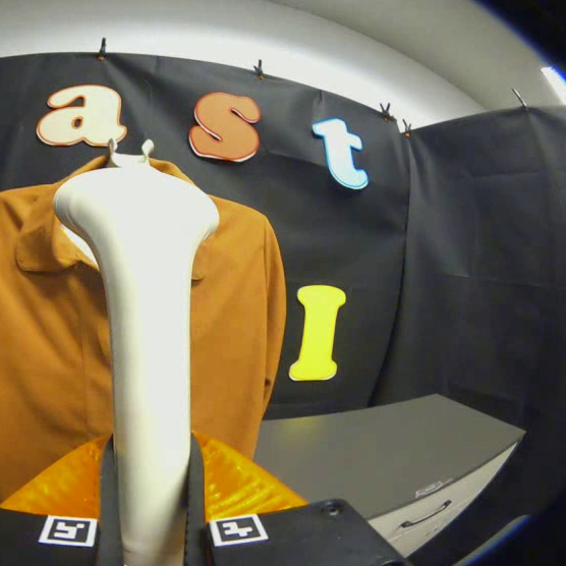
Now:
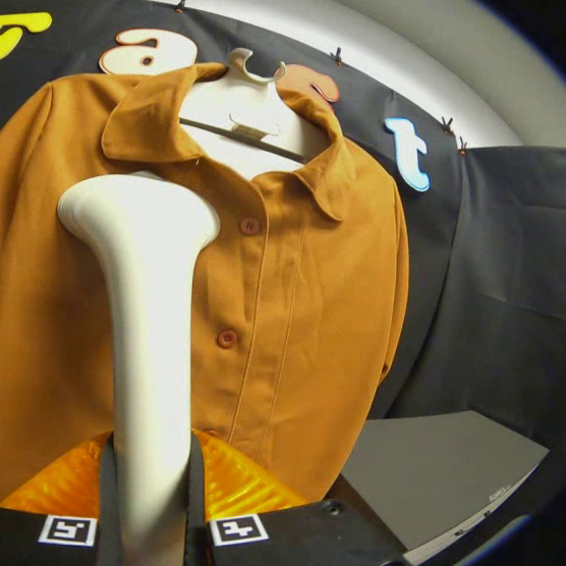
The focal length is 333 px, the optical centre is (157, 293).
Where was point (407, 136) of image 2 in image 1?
[339, 136]
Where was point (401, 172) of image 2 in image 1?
[334, 175]
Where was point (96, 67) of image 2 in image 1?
[35, 140]
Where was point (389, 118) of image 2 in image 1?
[317, 122]
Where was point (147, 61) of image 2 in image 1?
[77, 123]
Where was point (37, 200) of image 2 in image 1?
out of view
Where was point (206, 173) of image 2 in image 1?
[85, 270]
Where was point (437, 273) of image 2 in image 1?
[393, 263]
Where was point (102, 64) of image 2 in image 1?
[39, 133]
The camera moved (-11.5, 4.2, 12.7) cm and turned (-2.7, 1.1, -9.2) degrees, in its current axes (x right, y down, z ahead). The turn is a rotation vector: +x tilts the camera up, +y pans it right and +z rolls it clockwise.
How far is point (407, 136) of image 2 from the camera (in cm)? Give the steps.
Match in image 1: (339, 136)
Lens distortion: too large to triangulate
Depth ≈ 68.1 cm
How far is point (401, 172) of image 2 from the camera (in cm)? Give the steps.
Match in image 1: (334, 175)
Lens distortion: too large to triangulate
Depth ≈ 68.3 cm
